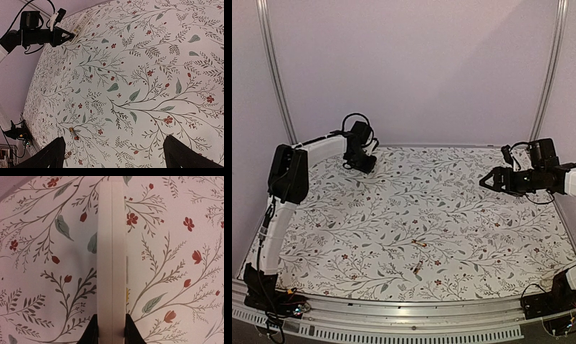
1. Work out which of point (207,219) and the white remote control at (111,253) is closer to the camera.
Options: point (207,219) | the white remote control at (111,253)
the white remote control at (111,253)
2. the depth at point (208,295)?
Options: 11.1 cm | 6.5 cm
11.1 cm
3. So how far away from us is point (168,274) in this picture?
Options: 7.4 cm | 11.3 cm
11.3 cm
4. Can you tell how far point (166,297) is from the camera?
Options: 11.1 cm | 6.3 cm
11.1 cm
